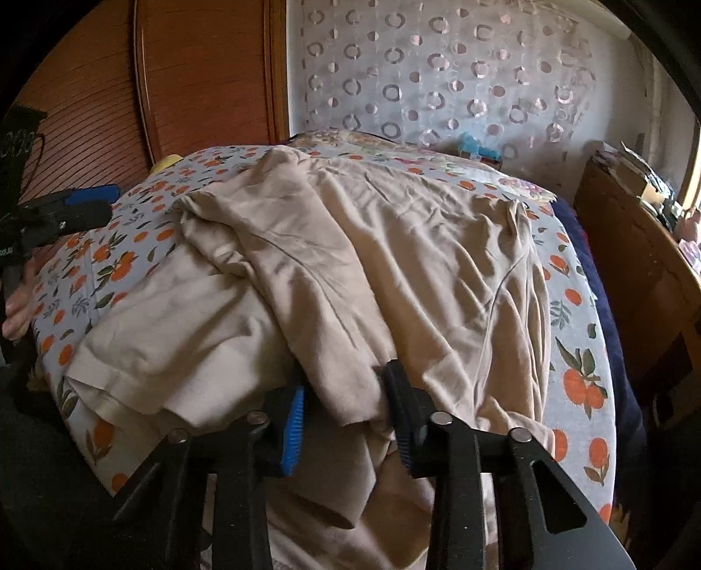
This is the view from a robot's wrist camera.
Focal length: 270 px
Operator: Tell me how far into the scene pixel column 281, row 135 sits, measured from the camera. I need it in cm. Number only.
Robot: 124.9
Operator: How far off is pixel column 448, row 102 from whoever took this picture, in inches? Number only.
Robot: 57.0
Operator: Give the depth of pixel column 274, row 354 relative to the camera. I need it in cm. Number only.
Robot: 11.8
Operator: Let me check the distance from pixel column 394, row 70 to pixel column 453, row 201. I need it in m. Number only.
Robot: 1.922
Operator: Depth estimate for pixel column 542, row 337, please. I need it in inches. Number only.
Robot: 5.6
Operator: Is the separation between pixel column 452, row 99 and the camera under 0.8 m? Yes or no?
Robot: No
